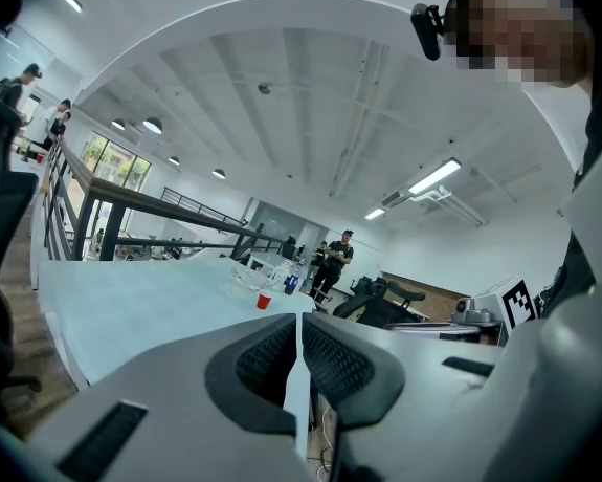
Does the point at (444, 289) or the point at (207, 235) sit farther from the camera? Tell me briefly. Farther: the point at (207, 235)
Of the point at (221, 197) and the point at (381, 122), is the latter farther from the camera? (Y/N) N
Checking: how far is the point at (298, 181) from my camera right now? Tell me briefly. Close to 5.87 m.
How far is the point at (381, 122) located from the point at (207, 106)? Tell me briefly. Close to 4.37 m.
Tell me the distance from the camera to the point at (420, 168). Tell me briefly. Maybe 2.71 m.
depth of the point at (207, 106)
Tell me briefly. Looks like 3.12 m.
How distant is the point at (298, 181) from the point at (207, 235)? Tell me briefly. 4.42 m or so.
